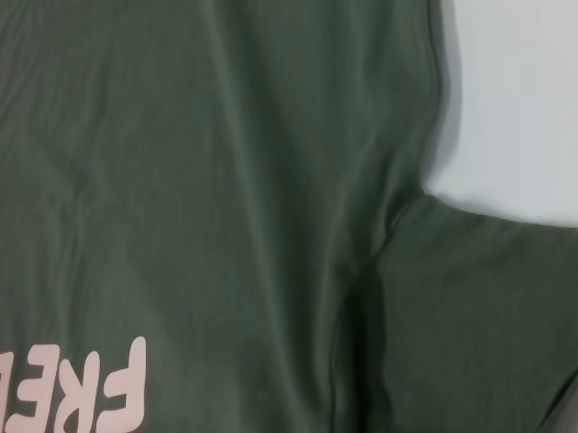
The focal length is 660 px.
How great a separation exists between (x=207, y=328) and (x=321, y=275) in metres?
0.07

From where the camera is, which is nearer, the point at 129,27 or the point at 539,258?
the point at 539,258

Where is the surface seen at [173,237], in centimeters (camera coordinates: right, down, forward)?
(-6.2, 1.1, 35.9)

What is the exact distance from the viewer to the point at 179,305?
1.107 feet

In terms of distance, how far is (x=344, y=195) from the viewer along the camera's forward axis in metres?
0.29

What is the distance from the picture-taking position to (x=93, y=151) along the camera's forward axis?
0.44 meters

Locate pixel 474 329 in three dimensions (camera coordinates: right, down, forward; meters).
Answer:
(0.068, 0.041, 0.241)

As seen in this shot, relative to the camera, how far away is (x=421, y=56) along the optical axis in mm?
292

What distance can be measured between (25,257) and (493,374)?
327 mm

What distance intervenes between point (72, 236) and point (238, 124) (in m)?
0.14

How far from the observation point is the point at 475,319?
242 mm

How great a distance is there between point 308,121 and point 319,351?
0.11 m

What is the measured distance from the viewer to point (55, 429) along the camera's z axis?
0.36 meters

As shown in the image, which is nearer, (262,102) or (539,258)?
(539,258)

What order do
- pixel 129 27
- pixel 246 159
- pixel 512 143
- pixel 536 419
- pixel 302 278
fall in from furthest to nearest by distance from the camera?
pixel 129 27
pixel 246 159
pixel 302 278
pixel 512 143
pixel 536 419

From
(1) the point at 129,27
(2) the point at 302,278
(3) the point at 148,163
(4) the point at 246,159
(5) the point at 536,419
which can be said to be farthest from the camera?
(1) the point at 129,27

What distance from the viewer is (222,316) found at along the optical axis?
315mm

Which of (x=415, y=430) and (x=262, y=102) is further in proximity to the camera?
(x=262, y=102)

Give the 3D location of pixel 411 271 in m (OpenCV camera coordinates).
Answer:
(0.049, 0.022, 0.262)

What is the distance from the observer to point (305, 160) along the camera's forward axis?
31.4cm

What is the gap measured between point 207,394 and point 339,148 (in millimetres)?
127

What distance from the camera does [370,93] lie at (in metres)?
0.30
